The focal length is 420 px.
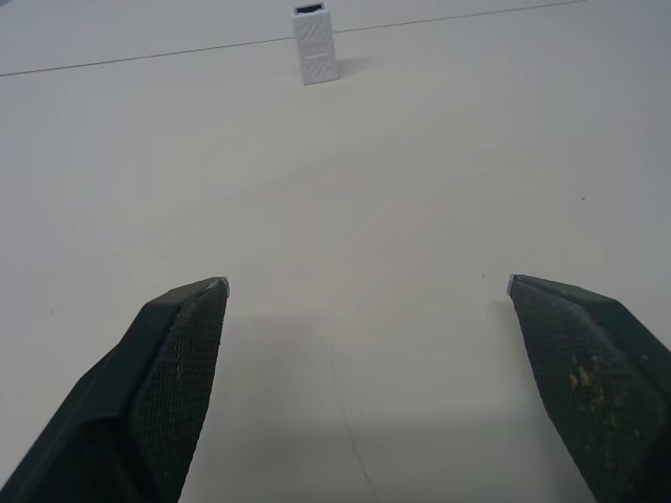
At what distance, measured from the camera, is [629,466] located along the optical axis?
0.196 feet

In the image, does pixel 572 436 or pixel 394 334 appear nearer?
pixel 572 436

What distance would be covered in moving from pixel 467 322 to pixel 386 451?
4.0 centimetres

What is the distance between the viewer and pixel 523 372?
10.0cm

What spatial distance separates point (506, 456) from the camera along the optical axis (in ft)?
0.29

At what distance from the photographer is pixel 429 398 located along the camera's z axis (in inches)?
3.94

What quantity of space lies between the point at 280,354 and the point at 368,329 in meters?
0.03

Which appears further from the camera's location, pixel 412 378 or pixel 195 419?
pixel 412 378

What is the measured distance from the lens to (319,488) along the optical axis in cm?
9.0

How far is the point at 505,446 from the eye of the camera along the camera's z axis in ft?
0.29

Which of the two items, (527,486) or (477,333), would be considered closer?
(527,486)

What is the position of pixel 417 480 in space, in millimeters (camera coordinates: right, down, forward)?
(18, 49, 89)

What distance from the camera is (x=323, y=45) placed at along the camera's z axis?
0.682ft

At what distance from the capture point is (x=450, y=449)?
9.1cm

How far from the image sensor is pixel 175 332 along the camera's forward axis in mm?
70

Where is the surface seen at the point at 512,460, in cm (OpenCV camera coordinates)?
(3.7, 4.4, 8.6)

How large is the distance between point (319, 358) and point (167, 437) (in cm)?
5.0

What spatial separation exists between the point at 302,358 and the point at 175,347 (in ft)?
0.15

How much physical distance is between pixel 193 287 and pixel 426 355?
0.06m

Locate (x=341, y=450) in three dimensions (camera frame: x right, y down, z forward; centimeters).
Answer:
(0.1, 4.6, 9.5)

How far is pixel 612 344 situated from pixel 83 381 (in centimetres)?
8.0
